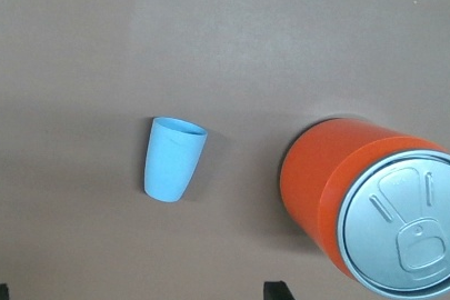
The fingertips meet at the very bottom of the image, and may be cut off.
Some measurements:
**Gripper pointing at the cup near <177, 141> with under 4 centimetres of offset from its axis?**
Yes.

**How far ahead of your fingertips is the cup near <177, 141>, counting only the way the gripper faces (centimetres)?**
41.2 centimetres.

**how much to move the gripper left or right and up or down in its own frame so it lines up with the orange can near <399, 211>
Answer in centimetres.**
Right: 25.3 centimetres and down: 5.3 centimetres.

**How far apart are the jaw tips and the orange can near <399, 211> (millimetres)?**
373 millimetres.

